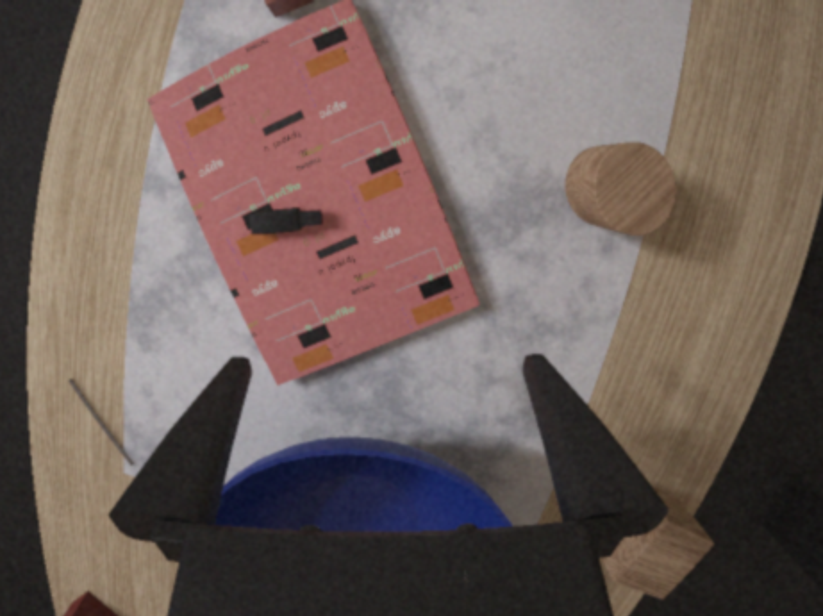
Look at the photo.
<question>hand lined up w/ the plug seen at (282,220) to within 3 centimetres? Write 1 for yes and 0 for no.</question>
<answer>0</answer>
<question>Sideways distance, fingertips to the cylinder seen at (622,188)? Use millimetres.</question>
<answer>My estimate is 118 millimetres right.</answer>
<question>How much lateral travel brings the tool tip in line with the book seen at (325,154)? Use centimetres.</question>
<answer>Best guess: 3.2 centimetres left.</answer>
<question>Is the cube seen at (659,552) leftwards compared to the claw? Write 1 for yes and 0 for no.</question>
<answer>0</answer>
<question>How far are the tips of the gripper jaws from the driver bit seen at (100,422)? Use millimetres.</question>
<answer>I estimate 253 millimetres.</answer>
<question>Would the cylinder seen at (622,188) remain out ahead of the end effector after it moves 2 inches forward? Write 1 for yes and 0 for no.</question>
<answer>1</answer>
